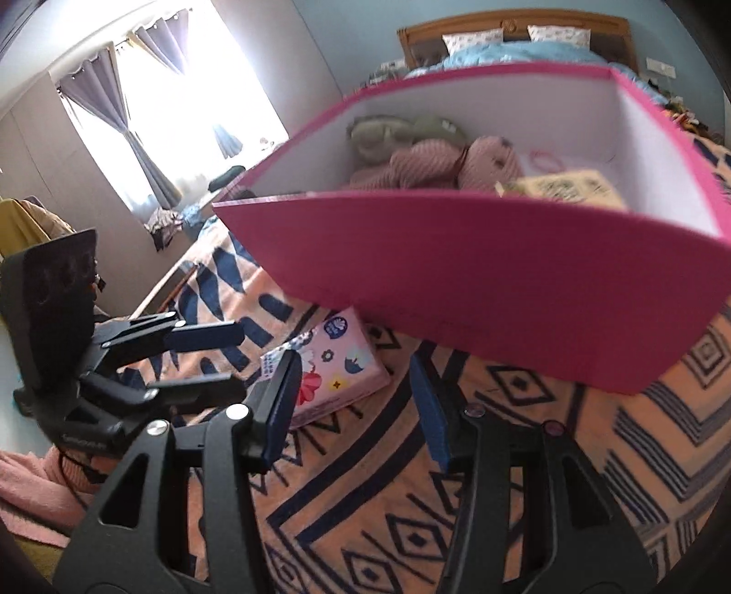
Which is the closer of the two, the spot at pixel (479, 178) or the spot at pixel (309, 82)?

spot at pixel (479, 178)

So how far away from us is the spot at pixel (339, 167) in this picture? Measure in millimeters. Digits only.

284

Now determine: the spot at pixel (134, 220) or the spot at pixel (518, 430), which is farther from the camera?

spot at pixel (134, 220)

